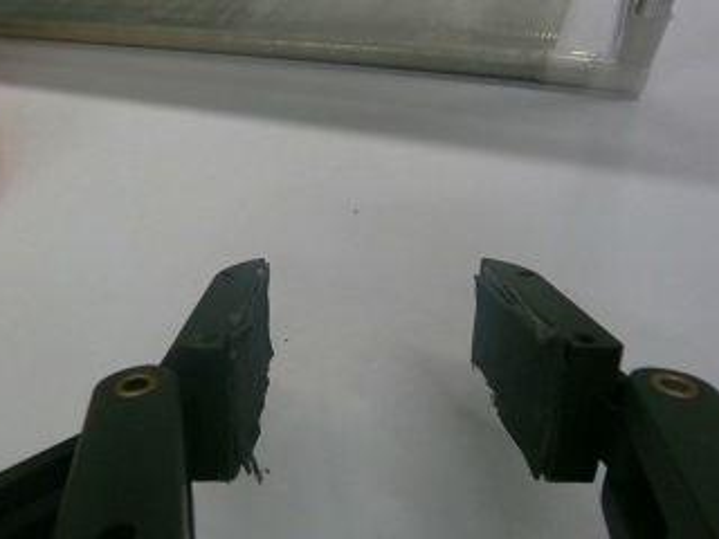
Question: For this image, is the camera closer to the surface at (385, 227) or not, when compared with the surface at (628, 333)? Write 1 for yes and 0 for no.
Answer: 0

Question: For this image, is the camera closer to the surface at (416, 171) or not, when compared with the surface at (135, 59)? Write 1 for yes and 0 for no.
Answer: 1

Question: For this image, is the camera closer to the surface at (443, 86) or not, when compared with the surface at (234, 376)? Write 1 for yes and 0 for no.
Answer: 0

Question: What's the z-distance of the surface at (264, 450) from the camera? A rough figure will do.
Answer: roughly 0.12 m

